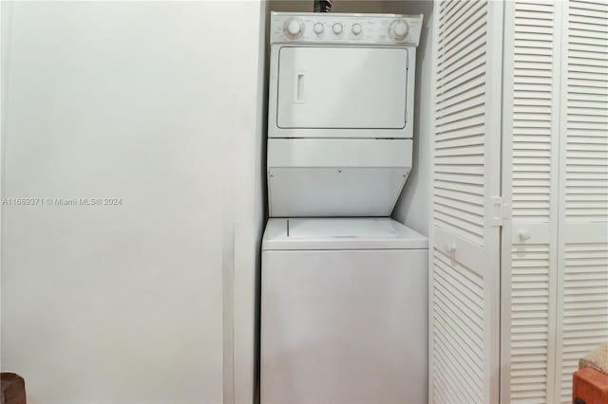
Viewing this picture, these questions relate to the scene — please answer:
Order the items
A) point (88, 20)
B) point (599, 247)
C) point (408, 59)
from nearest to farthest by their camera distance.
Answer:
point (599, 247), point (88, 20), point (408, 59)

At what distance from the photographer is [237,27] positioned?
4.34 ft

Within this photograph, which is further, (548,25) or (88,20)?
(88,20)

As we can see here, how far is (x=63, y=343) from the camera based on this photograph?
1.33 metres

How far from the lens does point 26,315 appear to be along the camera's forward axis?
1.32m

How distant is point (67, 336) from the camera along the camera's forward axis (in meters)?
1.33

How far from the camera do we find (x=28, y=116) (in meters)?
1.28

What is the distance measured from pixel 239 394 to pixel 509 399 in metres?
0.98

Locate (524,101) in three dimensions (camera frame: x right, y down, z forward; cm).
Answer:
(64, -29, 99)

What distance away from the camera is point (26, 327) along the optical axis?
4.33 feet

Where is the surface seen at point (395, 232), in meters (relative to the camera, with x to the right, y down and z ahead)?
(0.44, 0.15, 1.66)

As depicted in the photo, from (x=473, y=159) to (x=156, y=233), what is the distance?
46.7 inches

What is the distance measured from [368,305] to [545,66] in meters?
1.08

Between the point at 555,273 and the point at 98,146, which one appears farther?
the point at 98,146

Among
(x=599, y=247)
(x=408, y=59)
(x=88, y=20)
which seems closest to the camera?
(x=599, y=247)

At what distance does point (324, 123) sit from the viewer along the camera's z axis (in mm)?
1730

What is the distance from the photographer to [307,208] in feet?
6.58

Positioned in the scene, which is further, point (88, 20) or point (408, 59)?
point (408, 59)

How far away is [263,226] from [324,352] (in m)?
0.75

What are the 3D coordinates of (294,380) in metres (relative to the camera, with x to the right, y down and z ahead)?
(-0.04, 0.78, 1.50)

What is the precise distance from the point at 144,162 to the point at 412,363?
1417 mm

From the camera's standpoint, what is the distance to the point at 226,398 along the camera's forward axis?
139 cm

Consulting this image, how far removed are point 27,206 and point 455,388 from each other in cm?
175
